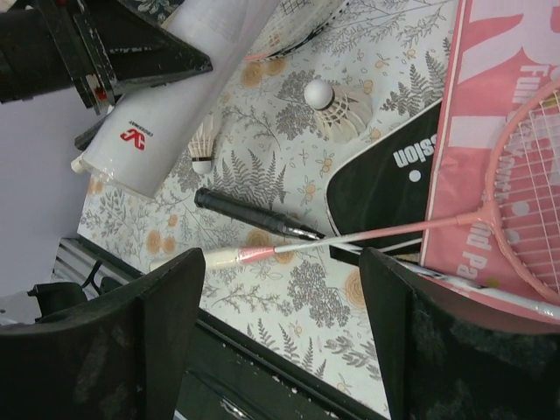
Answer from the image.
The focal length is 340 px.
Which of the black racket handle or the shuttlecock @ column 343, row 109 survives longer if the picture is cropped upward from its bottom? the shuttlecock
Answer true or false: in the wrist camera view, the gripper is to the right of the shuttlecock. false
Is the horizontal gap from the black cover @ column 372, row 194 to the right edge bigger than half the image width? no
